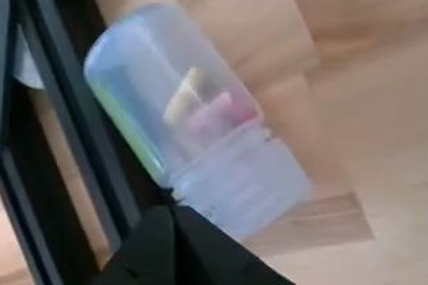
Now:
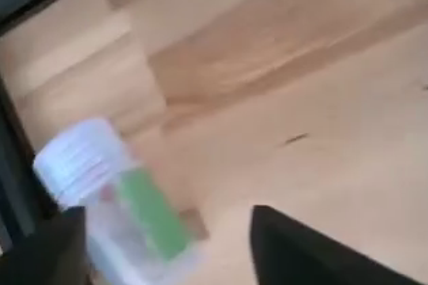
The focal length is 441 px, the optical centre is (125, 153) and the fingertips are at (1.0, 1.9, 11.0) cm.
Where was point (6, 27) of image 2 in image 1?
out of view
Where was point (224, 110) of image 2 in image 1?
[407, 47]
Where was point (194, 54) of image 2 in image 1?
out of view
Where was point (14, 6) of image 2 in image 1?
out of view
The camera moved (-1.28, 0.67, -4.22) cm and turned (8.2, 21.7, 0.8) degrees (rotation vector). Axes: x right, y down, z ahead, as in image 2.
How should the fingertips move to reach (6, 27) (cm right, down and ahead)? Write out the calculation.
Same point in image 1: out of view, so can't triangulate
Depth by eye ≈ 18.0 cm
Right of the camera = (x - centre x) * depth / focal length = (6 - 125) * 18.0 / 441 = -4.9 cm
Down from the camera = (y - centre y) * depth / focal length = (27 - 153) * 18.0 / 441 = -5.1 cm
Offset = (right, down, depth) - fingertips = (-4.9, -5.1, 18.0) - (1.0, 1.9, 11.0) = (-5.9, -7.0, 7.0) cm
Is that point where the fingertips would close? no
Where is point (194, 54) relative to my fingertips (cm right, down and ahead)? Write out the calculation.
Same point in image 1: out of view, so can't triangulate
Depth by eye ≈ 15.8 cm
Right of the camera = (x - centre x) * depth / focal length = (194 - 125) * 15.8 / 441 = 2.5 cm
Down from the camera = (y - centre y) * depth / focal length = (54 - 153) * 15.8 / 441 = -3.5 cm
Offset = (right, down, depth) - fingertips = (2.5, -3.5, 15.8) - (1.0, 1.9, 11.0) = (1.5, -5.4, 4.8) cm
Is that point where the fingertips would close? no
